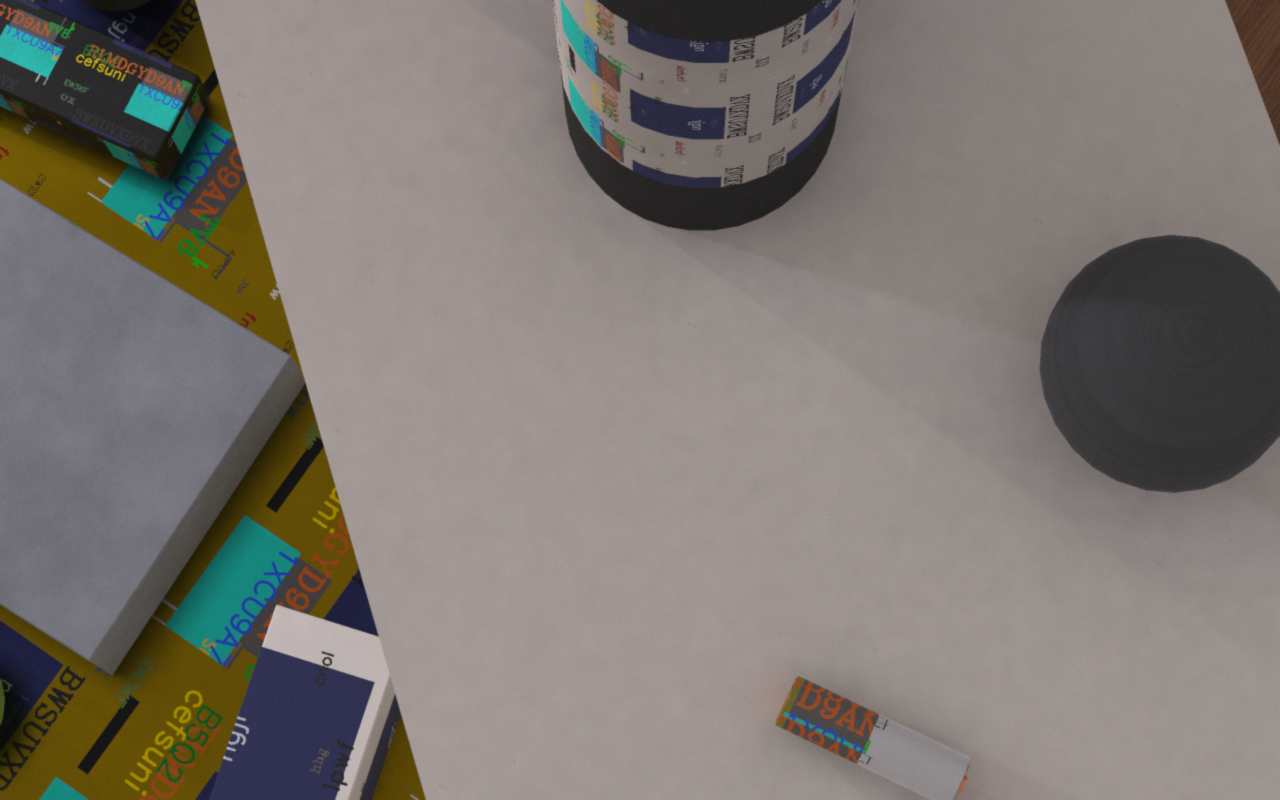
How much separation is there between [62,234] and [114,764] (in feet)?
0.854

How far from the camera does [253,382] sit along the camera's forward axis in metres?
1.338

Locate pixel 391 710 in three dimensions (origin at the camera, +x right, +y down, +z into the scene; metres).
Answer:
(-0.118, 0.148, 1.321)

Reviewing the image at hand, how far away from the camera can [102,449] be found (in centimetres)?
133.2

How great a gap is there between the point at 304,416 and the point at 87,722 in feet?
0.605

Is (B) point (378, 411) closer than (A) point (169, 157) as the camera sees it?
Yes

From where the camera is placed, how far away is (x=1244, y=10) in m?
2.299

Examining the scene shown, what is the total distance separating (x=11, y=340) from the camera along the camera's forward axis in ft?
4.410

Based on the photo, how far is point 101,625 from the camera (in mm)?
1313

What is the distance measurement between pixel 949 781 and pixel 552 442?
5.49 inches

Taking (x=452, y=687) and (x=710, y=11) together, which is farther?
(x=452, y=687)

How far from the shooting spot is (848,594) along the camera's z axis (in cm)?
74.0

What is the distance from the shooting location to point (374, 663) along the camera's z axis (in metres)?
1.284

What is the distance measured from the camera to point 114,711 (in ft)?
4.462

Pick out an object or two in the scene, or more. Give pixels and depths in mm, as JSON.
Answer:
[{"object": "battery", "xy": [873, 741], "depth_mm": 717}]

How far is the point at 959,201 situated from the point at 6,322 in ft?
2.310

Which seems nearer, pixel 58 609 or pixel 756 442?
pixel 756 442

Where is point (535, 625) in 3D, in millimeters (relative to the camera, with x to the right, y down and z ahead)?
(-28, 60, 739)
